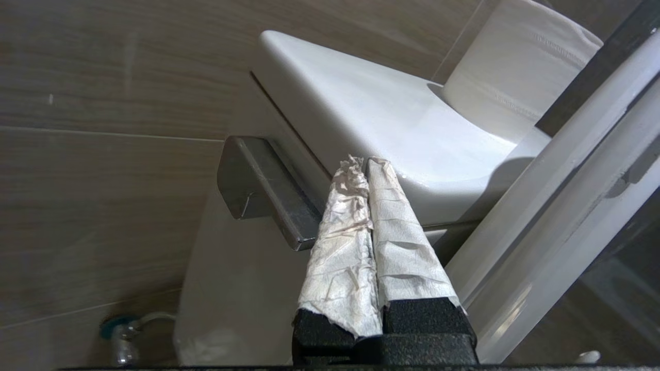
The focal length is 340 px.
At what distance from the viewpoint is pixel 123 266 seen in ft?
1.535

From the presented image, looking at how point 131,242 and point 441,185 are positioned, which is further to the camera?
point 131,242

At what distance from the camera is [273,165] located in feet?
0.664

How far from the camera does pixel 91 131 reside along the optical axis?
0.327 meters

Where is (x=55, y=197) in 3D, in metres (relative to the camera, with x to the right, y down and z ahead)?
(-0.288, 0.006, 0.349)

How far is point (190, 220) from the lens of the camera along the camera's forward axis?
1.571ft

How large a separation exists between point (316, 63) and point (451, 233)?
0.145 m

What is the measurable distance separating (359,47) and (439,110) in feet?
0.601

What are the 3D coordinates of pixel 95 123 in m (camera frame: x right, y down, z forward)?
(-0.228, -0.066, 0.324)

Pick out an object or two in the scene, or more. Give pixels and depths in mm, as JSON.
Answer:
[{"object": "tank", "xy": [381, 118], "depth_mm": 208}, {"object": "flush lever", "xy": [263, 190], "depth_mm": 184}]

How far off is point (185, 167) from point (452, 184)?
1.114 ft

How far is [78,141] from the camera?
1.071 feet

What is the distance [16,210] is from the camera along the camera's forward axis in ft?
1.102

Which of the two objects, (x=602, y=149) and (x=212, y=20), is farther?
(x=212, y=20)

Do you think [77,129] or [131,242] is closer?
[77,129]

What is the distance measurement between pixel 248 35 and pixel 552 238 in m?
0.321

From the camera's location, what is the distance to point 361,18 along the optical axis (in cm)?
39.6

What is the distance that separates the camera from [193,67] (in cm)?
33.7
